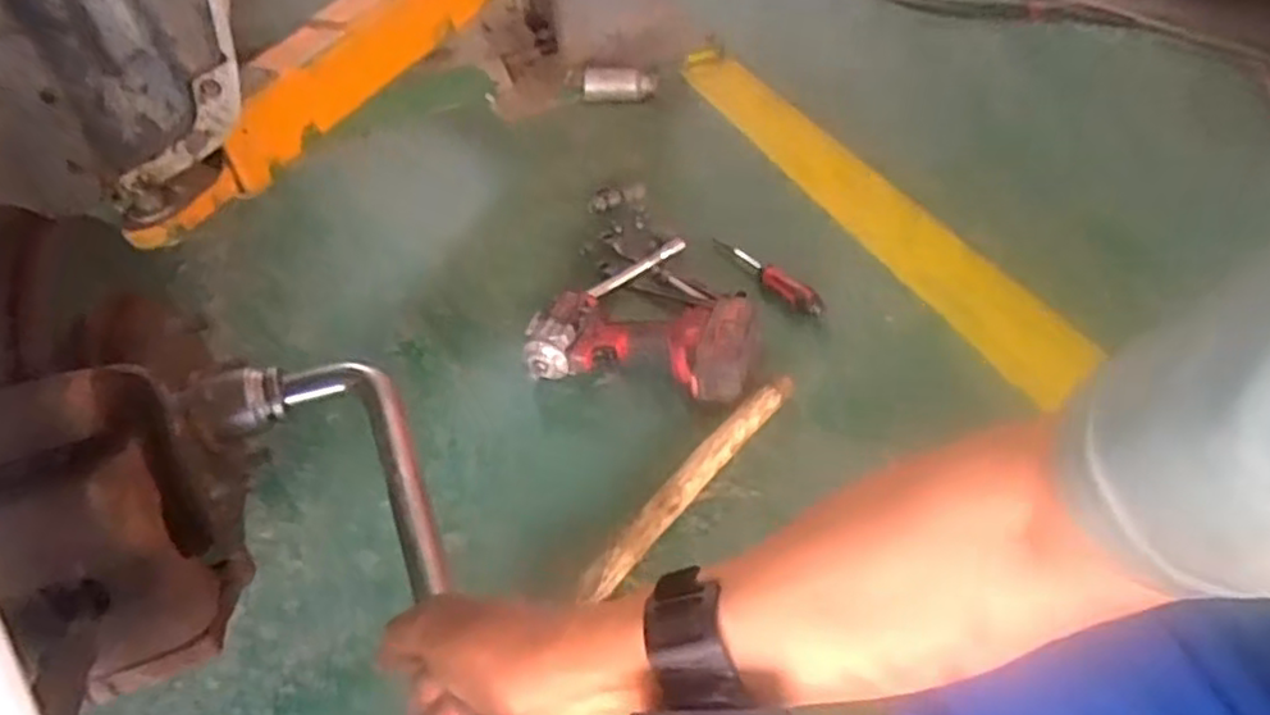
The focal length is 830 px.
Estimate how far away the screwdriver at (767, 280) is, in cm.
109.5
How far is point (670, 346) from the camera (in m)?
0.950
